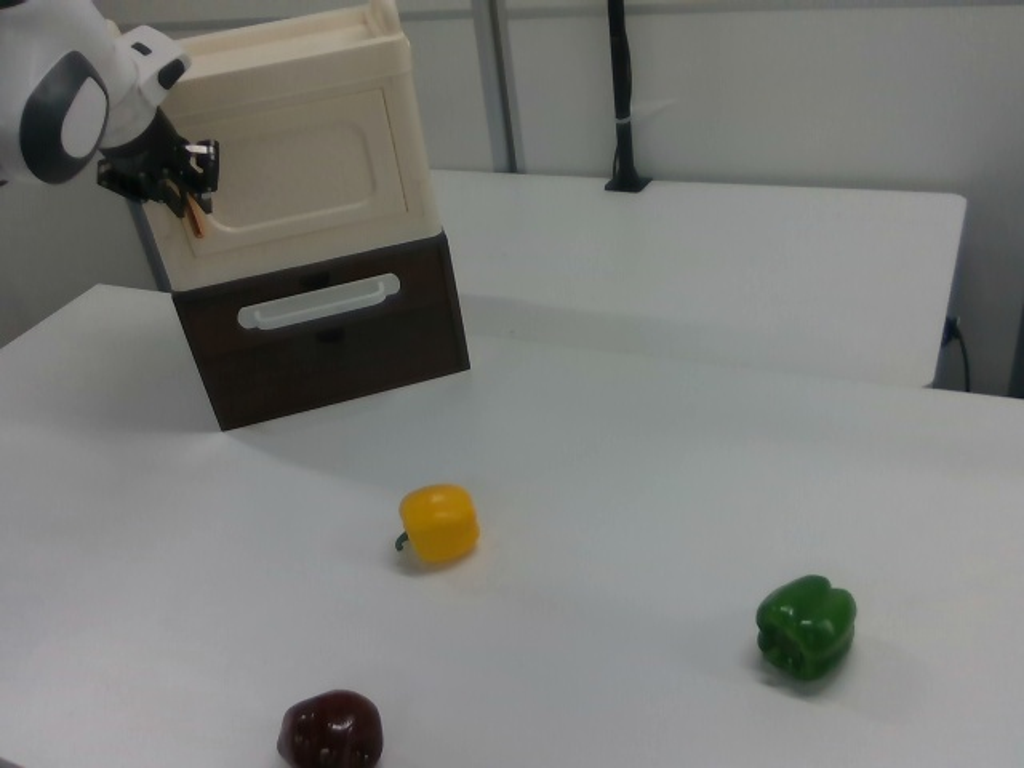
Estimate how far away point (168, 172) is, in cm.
103.3
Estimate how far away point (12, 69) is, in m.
0.79
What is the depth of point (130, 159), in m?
0.98
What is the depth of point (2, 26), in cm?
78.9
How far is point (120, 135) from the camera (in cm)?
93.4
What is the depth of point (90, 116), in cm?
83.9
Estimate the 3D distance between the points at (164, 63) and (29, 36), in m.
0.16
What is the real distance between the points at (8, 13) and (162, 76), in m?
0.17
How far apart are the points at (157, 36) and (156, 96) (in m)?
0.07
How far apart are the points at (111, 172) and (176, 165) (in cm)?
7.3
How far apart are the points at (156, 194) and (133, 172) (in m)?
0.08
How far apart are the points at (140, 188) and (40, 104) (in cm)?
28.8
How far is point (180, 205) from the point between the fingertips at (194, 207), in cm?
1.6
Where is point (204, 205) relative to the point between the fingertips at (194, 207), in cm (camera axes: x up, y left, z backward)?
-0.2, -1.8, 2.0
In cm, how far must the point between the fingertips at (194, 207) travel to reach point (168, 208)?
2.9
